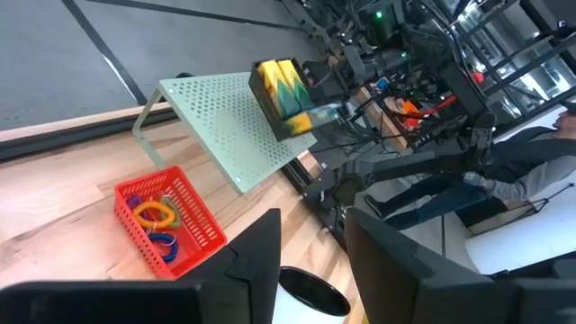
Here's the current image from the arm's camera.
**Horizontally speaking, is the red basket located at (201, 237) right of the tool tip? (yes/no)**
no

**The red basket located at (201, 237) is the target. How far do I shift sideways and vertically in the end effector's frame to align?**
left by 16.1 centimeters; down by 22.7 centimeters

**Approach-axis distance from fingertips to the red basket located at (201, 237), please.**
32.2 centimeters

